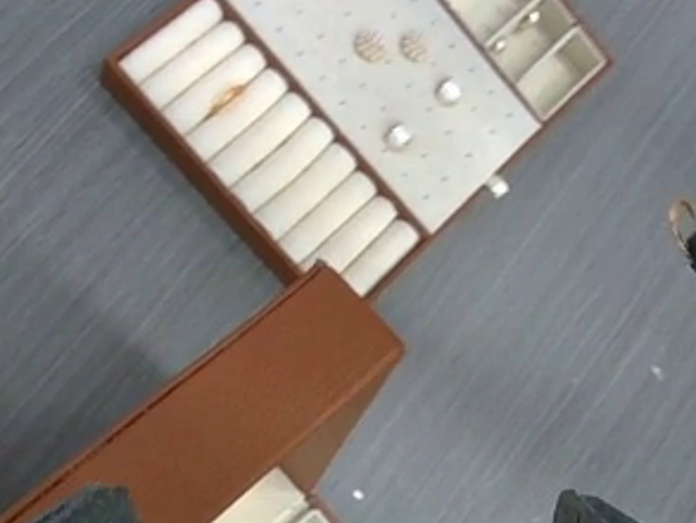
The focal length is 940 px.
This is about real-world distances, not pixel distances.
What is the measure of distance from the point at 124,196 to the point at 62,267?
0.140 ft

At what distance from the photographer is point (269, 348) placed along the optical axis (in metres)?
0.21

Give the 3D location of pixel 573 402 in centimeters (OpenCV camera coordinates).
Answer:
(11.8, 7.4, 48.2)

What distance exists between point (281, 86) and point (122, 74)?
2.79 inches

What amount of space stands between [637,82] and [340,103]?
194 millimetres

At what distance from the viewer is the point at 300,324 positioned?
0.21 metres

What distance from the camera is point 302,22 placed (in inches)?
17.57

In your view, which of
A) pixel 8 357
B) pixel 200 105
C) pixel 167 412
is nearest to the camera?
pixel 167 412

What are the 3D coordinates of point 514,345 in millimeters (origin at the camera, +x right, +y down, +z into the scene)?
(85, 44, 476)

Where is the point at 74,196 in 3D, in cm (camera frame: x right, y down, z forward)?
(-11.9, -2.8, 41.5)

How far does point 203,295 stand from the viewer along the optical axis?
42.5 cm

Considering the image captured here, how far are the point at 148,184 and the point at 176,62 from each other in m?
0.05

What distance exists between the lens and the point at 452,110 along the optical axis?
0.46 m

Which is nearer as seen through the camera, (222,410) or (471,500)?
(222,410)

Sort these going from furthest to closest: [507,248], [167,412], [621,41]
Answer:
[621,41]
[507,248]
[167,412]

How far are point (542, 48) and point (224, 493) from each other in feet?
1.24

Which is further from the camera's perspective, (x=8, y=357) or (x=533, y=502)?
(x=533, y=502)

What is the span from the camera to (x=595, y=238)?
19.98 inches

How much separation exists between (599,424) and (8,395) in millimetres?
293

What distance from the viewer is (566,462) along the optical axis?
47.3 centimetres

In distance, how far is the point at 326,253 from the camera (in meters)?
0.43

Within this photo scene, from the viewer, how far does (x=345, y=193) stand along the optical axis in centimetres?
43.8

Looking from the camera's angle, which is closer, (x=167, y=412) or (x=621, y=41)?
(x=167, y=412)
